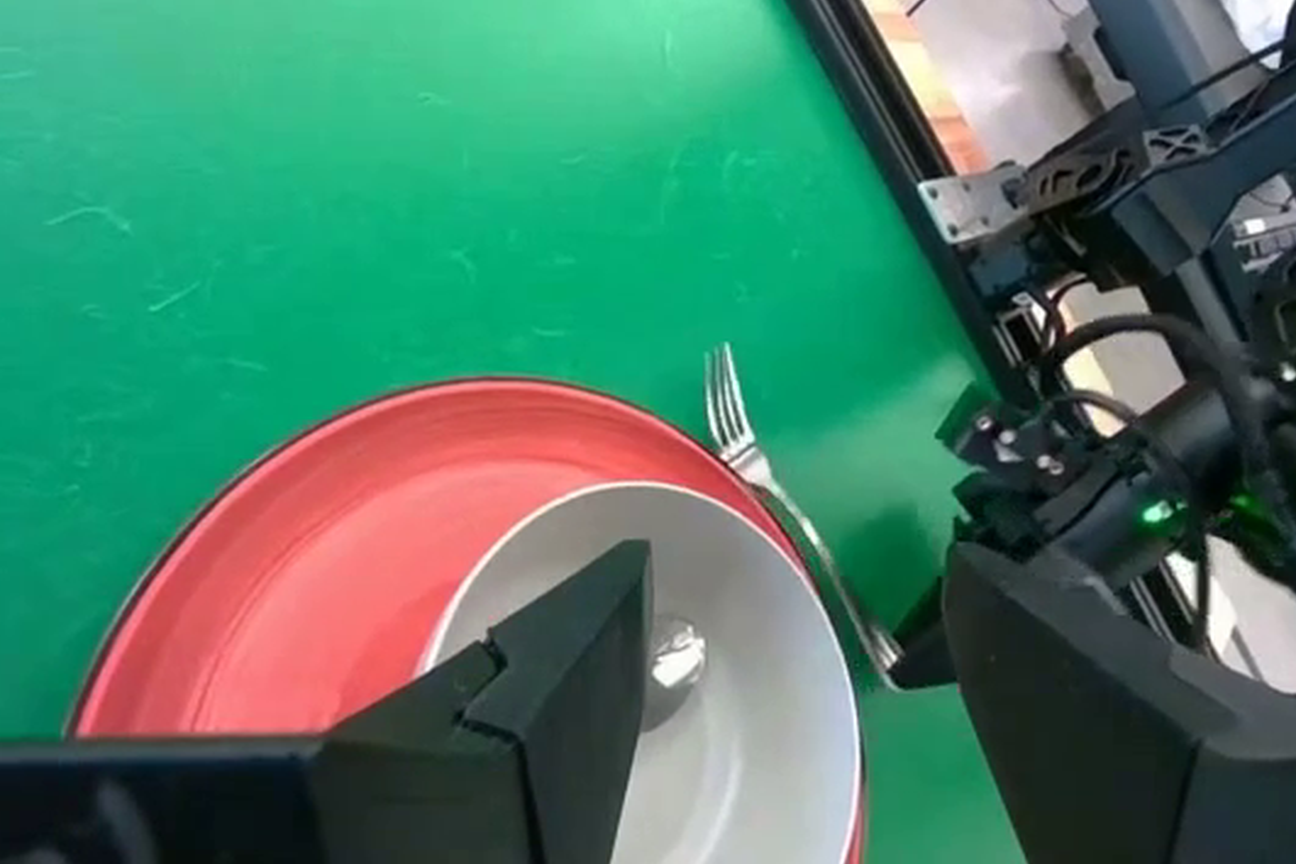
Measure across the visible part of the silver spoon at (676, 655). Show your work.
Actual size ~ 3.8 cm
Opposite edges: (670, 716), (681, 619)
Size in pixels = sqrt((681 - 670)**2 + (716 - 619)**2) = 98 px
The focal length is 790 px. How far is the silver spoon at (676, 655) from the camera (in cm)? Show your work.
Distance from the camera = focal length * actual size / size in pixels = 790 * 3.8 / 98 = 30.6 cm
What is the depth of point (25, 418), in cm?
22.7
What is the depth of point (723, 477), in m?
0.35
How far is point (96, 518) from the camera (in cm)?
22.9
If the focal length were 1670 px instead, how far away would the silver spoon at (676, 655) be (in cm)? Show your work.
Distance from the camera = focal length * actual size / size in pixels = 1670 * 3.8 / 98 = 64.8 cm
